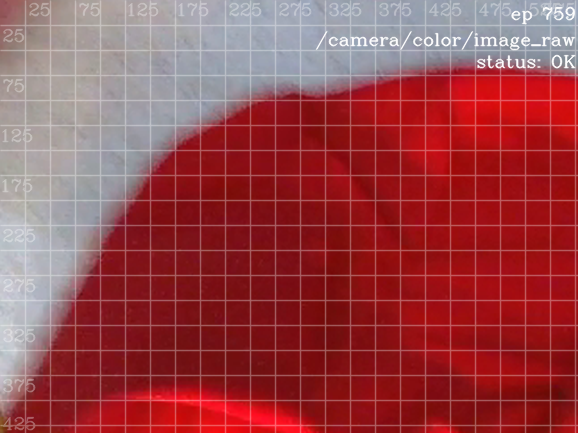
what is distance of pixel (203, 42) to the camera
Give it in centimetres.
37.7
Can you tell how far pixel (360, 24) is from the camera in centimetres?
36.4
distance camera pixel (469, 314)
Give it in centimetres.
29.7
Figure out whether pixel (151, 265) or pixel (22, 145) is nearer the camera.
pixel (151, 265)
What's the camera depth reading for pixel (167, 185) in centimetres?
33.0
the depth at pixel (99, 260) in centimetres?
32.7
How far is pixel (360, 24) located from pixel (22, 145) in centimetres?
18.9
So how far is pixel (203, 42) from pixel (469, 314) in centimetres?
20.0
